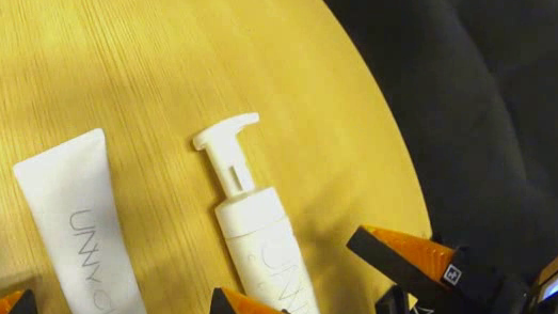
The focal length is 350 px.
Question: Which is more close to camera, the table at pixel (43, 15) or the surface at (362, 262)?
Answer: table at pixel (43, 15)

Question: Which is more close to camera, the surface at (105, 1) or the surface at (117, 200)?
Answer: surface at (117, 200)

Question: Which is more close to camera, the surface at (12, 207) or the surface at (197, 281)?
Answer: surface at (12, 207)

Question: From this vantage point, how far off is the surface at (236, 79) in centimetres?
Answer: 27.7

